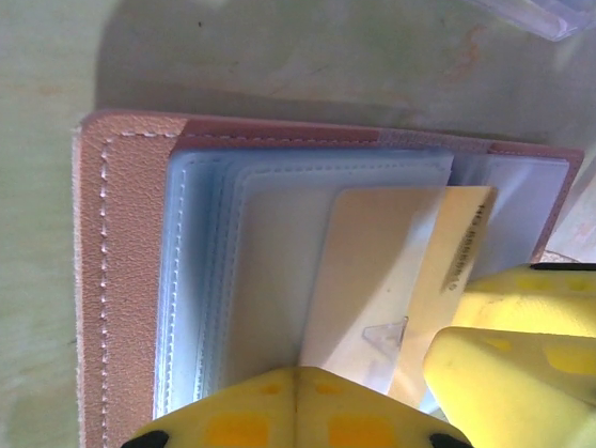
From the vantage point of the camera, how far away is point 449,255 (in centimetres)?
10.7

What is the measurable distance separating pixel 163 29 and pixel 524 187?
11.5 centimetres

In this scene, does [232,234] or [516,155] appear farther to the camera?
[516,155]

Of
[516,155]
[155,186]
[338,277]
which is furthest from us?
[516,155]

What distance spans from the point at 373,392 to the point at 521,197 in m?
0.089

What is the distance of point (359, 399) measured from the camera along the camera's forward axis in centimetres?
7.4

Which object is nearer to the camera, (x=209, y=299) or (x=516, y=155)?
(x=209, y=299)

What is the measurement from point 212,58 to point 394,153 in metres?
0.043

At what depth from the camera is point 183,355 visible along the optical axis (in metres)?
0.075

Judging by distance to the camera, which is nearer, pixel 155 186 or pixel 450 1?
pixel 155 186

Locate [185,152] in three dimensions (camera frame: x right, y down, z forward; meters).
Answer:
(-0.017, -0.011, 0.062)

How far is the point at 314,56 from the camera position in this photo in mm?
77

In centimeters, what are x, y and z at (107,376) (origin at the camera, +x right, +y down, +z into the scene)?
(-3.3, 2.6, 7.1)

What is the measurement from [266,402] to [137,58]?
0.195 feet

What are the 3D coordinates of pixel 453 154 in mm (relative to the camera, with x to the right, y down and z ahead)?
(36, -16, 97)

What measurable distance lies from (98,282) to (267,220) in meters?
0.028

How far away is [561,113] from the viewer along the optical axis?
5.62 inches

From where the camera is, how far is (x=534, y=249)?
0.511 feet

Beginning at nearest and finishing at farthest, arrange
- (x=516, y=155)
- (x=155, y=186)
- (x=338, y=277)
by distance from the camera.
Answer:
(x=155, y=186) → (x=338, y=277) → (x=516, y=155)

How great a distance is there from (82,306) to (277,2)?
0.190 feet

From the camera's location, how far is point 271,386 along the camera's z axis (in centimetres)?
7.9

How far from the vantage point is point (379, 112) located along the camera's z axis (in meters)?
0.093

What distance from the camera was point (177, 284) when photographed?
6.9cm
